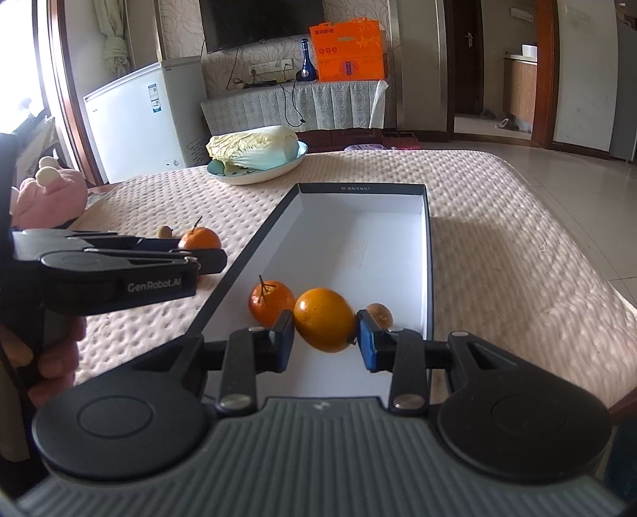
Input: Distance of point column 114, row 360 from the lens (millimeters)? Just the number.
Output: 222
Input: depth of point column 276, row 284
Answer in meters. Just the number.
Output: 0.243
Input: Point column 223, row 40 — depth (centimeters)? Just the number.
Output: 171.2
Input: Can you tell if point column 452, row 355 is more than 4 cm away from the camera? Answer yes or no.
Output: Yes.
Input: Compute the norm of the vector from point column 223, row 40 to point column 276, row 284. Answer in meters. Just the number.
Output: 2.240
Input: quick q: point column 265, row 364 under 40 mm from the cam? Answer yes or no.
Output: No.
